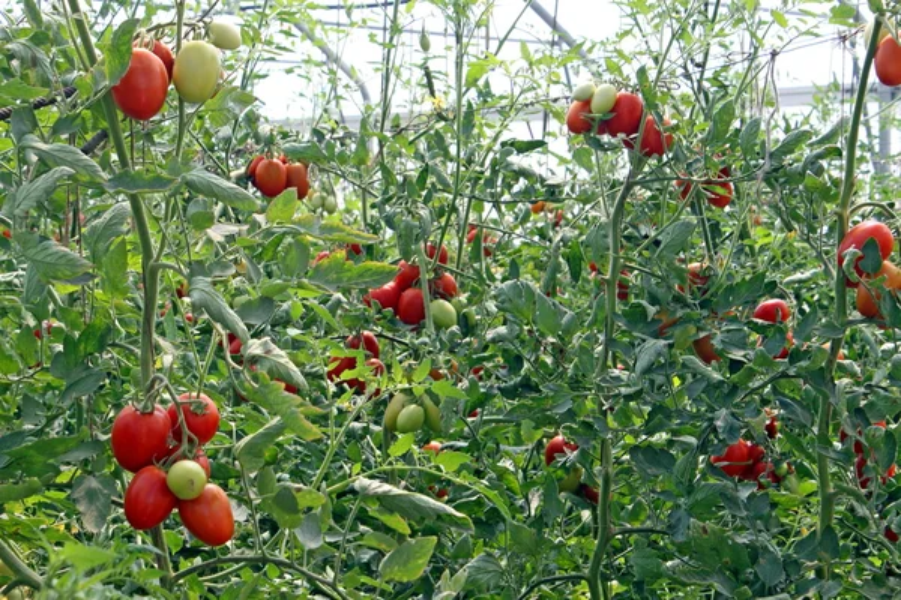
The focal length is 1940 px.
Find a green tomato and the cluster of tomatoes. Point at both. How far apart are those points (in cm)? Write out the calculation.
Green tomato: at (197, 71), depth ~ 188.0 cm
Cluster of tomatoes: at (173, 467), depth ~ 182.9 cm
Offset across the image ~ 38.1 cm
Depth offset = 188.0 - 182.9 = 5.1 cm
Straight-line distance = sqrt(offset across the image**2 + depth offset**2) = sqrt(38.1**2 + 5.1**2) = 38.4 cm
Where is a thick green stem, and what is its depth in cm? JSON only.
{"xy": [840, 297], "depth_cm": 217.4}
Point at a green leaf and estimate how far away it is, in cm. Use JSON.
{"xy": [412, 504], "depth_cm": 196.4}
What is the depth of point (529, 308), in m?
2.249
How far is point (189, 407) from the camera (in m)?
1.882
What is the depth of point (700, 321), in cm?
217.9
